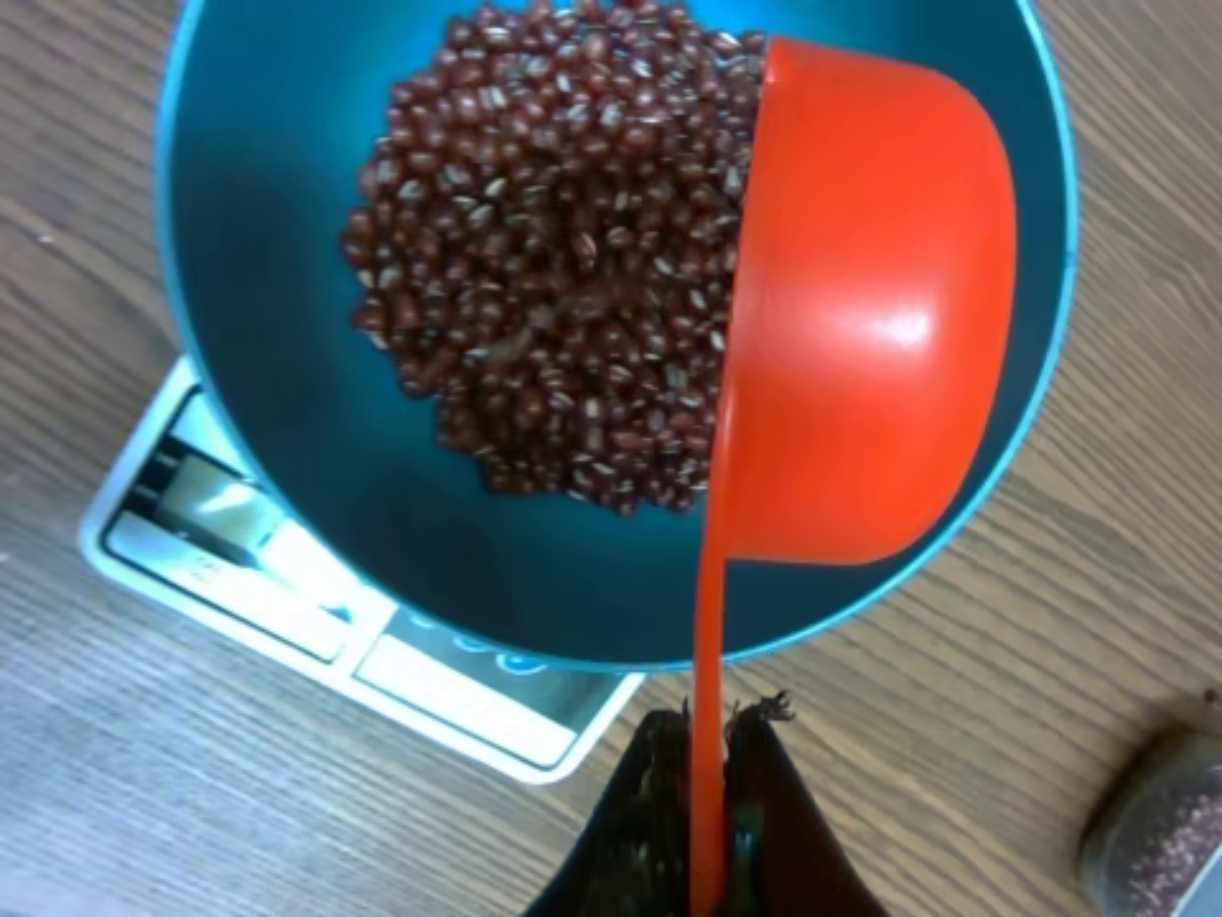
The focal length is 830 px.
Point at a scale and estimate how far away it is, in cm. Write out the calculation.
Location: (192, 538)
Opposite edges: (122, 451), (576, 765)
Size in pixels = √((576 − 122)² + (765 − 451)²) = 552 px
True size ≈ 15.1 cm
Distance from the camera = focal length × true size ÷ size in pixels = 830 × 15.1 ÷ 552 = 22.7 cm
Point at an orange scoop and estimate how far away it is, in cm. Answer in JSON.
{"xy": [877, 243], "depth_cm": 9.4}
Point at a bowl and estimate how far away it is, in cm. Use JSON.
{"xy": [556, 576], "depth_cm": 18.5}
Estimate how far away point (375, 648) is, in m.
0.23
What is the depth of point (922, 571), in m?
0.29
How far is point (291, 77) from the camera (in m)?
0.15
